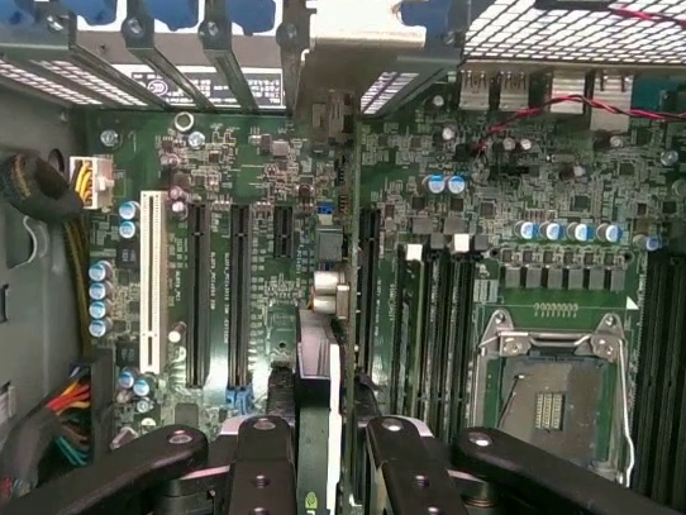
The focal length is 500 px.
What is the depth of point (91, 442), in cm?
22.7
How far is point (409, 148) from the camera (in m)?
0.239
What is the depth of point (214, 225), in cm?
24.2
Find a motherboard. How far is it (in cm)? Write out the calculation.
Position in the image: (489, 244)
Edges: (91, 248), (644, 290)
Apparent span = √((644 - 91)² + (290 - 248)²) = 555 px
Physical span ≈ 27.4 cm
Depth = focal length × physical span / apparent span = 500 × 27.4 / 555 = 24.7 cm
